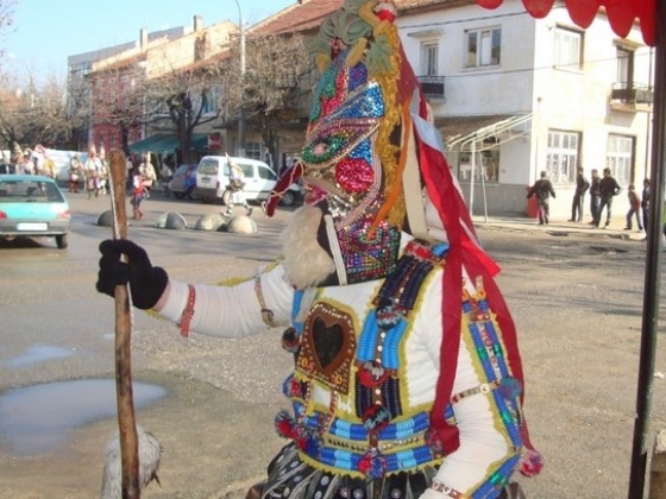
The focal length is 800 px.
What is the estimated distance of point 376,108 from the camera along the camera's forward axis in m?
2.02

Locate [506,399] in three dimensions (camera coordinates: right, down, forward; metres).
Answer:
(0.40, 0.35, 1.84)

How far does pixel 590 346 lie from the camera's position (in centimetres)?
810

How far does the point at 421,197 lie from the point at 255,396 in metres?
4.47

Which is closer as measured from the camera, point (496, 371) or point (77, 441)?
point (496, 371)

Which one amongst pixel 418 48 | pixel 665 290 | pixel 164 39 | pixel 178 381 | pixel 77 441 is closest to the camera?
pixel 77 441

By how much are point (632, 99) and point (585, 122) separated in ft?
6.50

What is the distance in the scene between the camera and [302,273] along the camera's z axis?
207 centimetres

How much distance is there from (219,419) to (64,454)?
1079 millimetres

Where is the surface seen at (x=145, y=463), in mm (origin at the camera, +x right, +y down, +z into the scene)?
(-518, 593, 2228)

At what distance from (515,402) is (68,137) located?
55.8 metres

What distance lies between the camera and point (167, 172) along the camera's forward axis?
41748 mm

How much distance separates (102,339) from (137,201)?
15.0m

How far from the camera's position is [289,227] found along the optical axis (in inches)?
84.9

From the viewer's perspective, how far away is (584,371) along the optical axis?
7.09 metres

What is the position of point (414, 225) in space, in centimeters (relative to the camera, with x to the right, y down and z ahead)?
(20, -6, 201)

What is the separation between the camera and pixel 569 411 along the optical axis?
5.93m

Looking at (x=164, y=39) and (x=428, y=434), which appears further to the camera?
(x=164, y=39)

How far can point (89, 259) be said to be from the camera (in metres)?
14.6

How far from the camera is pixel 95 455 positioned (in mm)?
5047

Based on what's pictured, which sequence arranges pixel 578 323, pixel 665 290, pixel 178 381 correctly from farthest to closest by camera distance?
pixel 665 290, pixel 578 323, pixel 178 381

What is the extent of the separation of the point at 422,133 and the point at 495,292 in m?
0.44
